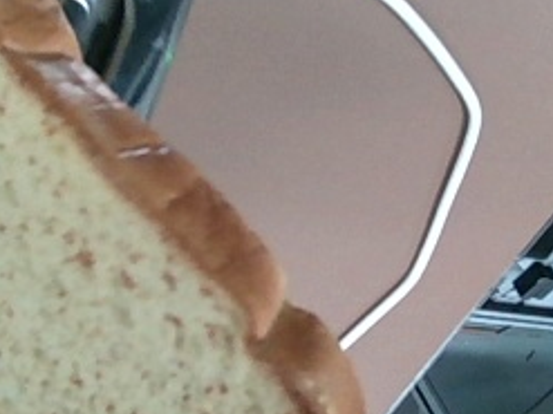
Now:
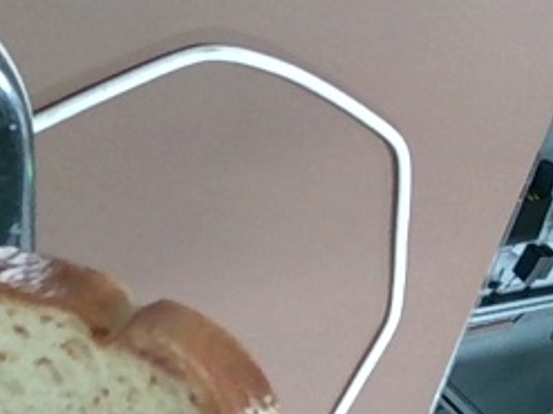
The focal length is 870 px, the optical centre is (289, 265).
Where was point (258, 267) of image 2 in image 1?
[306, 188]
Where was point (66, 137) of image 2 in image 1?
hidden
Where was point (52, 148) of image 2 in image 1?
hidden
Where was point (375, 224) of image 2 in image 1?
[426, 182]
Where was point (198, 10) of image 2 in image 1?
out of view
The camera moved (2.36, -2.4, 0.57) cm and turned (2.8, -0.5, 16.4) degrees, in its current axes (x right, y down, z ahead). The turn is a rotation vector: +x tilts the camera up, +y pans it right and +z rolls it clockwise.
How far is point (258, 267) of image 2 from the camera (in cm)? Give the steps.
Match in image 1: (306, 188)
Lens distortion: small
With the camera's turn undone = (306, 188) rotated by (-2.8, 0.5, -16.4) degrees = (297, 227)
Parallax in y = 227 - 267 = -40 px
Pixels from centre = 227 - 265 = -38 px
Depth = (focal length × move down - pixels from centre × move ahead) / parallax = (870 × (-2.4) - (-38) × 0.57) / (-40) = (-2088 - (-21.66)) / (-40) = -2066.34 / (-40) = 51.7 cm
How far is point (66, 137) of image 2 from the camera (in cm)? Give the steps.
Match in image 1: hidden, so can't triangulate
Estimated depth ≈ 40.8 cm
